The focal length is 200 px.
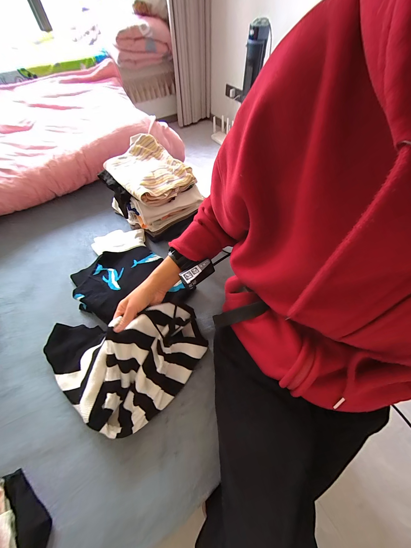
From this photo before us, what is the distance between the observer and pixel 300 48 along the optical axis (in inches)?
5.46

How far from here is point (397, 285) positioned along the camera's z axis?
0.162m

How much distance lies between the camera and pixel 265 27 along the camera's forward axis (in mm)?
1234

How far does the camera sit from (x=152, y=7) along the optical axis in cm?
174.1

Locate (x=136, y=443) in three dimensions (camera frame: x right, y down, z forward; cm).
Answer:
(-12.8, 31.3, 36.2)

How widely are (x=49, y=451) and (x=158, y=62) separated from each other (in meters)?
2.493

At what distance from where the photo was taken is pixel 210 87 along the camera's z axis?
7.104 feet

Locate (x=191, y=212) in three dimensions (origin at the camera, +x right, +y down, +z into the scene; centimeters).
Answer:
(-4.5, -20.3, 65.1)

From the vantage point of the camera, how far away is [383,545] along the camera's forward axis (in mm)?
611

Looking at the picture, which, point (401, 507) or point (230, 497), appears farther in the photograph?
point (401, 507)

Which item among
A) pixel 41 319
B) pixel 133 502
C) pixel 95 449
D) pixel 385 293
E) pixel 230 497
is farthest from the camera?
pixel 41 319

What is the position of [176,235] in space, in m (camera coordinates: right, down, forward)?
(-0.096, -0.126, 0.643)

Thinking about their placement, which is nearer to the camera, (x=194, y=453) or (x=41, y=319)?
(x=194, y=453)

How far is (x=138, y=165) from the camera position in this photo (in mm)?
605

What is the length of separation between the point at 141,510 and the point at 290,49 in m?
0.601

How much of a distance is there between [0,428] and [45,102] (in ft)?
4.201

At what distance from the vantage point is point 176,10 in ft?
5.829

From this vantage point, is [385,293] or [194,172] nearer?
[385,293]

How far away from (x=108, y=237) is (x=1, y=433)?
0.490 metres

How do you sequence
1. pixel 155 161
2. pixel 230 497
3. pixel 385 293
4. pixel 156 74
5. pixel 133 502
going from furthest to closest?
pixel 156 74, pixel 155 161, pixel 133 502, pixel 230 497, pixel 385 293

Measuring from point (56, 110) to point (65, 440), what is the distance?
1246mm

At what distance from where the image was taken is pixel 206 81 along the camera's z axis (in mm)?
2135

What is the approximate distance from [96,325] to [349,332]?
1.653ft
